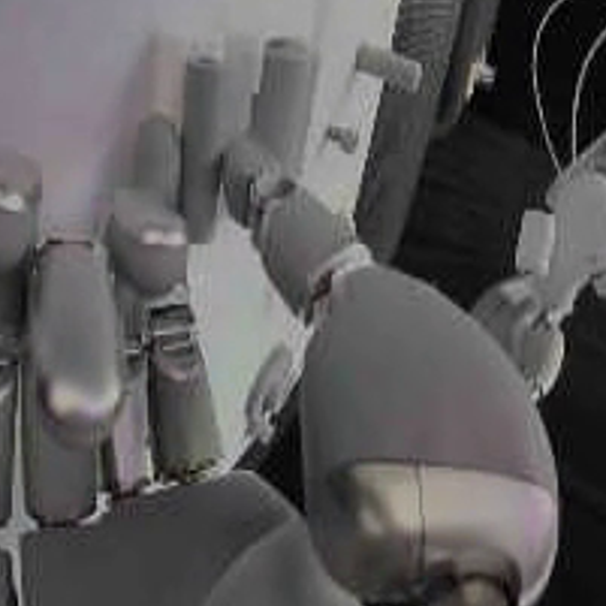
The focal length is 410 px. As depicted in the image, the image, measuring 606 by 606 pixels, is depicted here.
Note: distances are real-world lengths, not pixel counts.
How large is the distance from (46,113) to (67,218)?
0.029 m

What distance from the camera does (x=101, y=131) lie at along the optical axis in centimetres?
10.7

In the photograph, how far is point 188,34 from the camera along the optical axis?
0.402 feet

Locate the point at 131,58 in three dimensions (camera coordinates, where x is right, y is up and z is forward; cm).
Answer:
(-5.1, 6.0, 10.6)

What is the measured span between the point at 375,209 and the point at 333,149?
0.232 m

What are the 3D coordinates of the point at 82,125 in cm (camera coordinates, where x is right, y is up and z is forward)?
(-6.3, 4.1, 10.1)

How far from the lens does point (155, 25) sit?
10.9cm

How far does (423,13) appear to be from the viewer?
395mm

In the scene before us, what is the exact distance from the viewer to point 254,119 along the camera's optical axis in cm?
15.0

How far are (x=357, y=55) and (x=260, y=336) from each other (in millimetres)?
172

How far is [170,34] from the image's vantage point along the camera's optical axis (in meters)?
0.116

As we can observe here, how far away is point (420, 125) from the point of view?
0.586 m

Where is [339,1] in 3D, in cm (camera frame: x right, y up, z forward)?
(2.6, 13.8, 20.9)

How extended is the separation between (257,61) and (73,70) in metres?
0.090

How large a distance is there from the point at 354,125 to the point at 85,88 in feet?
0.791

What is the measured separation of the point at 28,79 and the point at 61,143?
19mm

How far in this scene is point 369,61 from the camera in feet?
0.797

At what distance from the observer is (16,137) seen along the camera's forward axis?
0.083 meters
